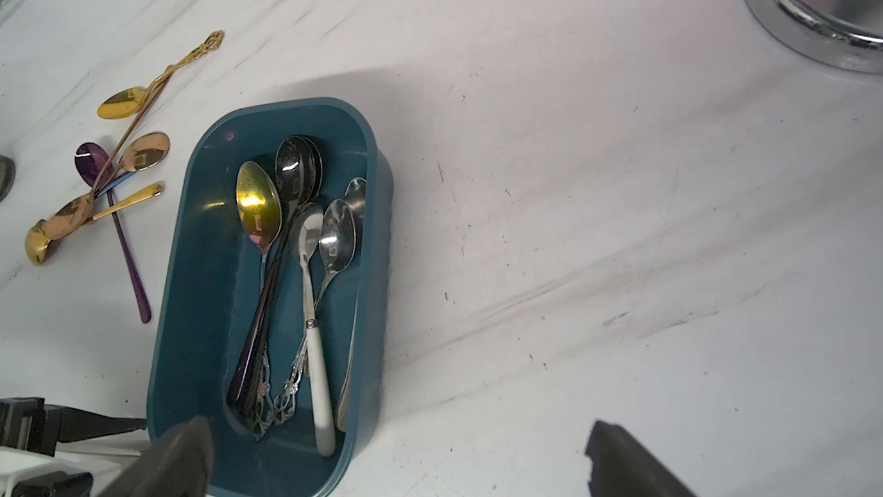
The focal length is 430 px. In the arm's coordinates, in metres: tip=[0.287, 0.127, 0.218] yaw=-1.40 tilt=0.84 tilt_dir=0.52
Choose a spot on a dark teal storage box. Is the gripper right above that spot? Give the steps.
Dark teal storage box: pixel (199, 296)
Where the gripper would land: (514, 385)
Offset right in the image ≈ -0.232 m
Offset up in the image ≈ 0.057 m
Image right, in the arm's axes = (cos(yaw), sin(yaw)) = (cos(-1.40), sin(-1.40)) = (0.170, -0.985)
Image up, in the arm's axes = (-sin(yaw), cos(yaw)) = (0.985, 0.170)
Move = offset right · image right + offset up · image up = -0.232 · (0.170, -0.985) + 0.057 · (0.985, 0.170) = (0.017, 0.238) m
New position = tip + move = (0.287, 0.127) + (0.017, 0.238) = (0.304, 0.365) m
Length of the move = √(0.017² + 0.238²) = 0.239 m
Lined up (within 0.02 m)? 0.239 ≥ 0.02, so no
